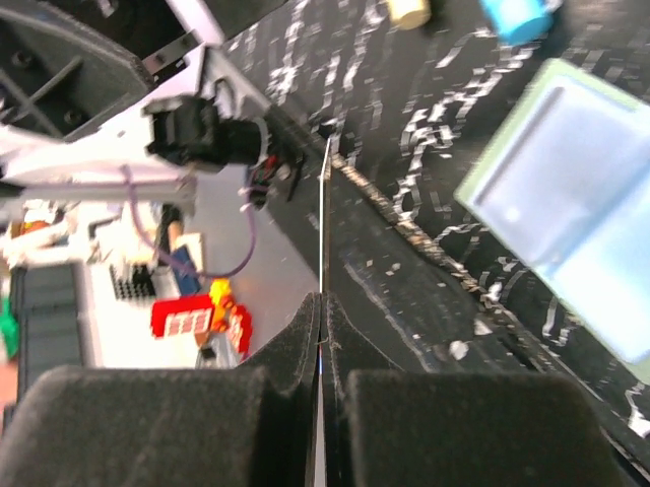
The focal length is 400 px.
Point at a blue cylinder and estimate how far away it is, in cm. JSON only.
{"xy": [520, 20], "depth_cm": 22.6}
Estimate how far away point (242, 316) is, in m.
0.638
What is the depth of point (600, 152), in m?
0.212
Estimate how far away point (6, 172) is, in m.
0.477
